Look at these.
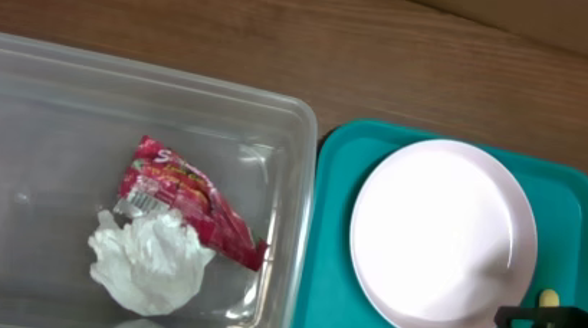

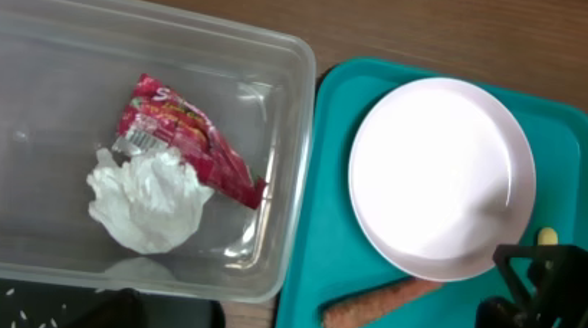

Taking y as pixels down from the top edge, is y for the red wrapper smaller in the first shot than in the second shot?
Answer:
no
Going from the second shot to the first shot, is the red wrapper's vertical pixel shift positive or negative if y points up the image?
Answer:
negative
